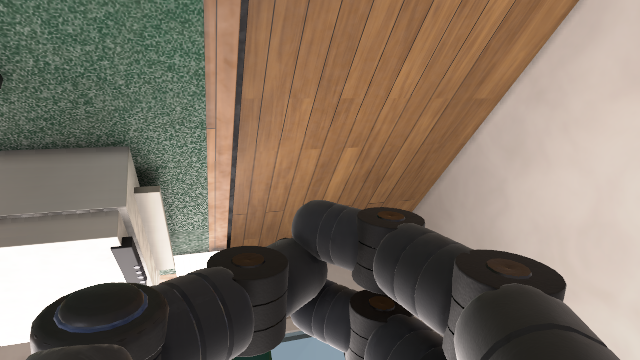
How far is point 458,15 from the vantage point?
1.743 meters

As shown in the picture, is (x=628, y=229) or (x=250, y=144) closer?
(x=628, y=229)

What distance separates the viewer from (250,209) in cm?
274.8

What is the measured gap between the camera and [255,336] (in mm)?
115

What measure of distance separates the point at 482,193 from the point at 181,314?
2627mm

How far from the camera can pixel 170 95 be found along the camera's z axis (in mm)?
793

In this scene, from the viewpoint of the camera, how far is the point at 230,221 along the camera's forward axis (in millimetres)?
1371

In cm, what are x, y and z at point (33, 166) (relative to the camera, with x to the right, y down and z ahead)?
(-57.6, -2.7, 81.4)

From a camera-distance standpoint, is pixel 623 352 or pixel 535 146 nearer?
pixel 623 352

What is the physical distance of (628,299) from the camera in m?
1.685

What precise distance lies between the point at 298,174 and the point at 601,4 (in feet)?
5.592

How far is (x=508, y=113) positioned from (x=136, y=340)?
247.1 cm

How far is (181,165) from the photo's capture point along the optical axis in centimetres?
98.2

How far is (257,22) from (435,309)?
5.319ft

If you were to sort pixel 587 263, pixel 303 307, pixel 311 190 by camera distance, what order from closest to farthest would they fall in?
pixel 303 307
pixel 587 263
pixel 311 190

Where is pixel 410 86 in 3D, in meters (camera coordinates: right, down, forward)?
(0.460, -0.475, 2.056)

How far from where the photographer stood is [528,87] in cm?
211.7

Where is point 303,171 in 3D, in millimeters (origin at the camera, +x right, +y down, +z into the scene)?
(-102, -52, 2498)

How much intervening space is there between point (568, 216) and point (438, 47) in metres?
1.017

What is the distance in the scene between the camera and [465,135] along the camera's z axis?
8.366ft

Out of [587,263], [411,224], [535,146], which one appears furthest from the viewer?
[535,146]

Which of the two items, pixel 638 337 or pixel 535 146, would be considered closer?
pixel 638 337

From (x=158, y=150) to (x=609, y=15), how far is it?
1.860 m
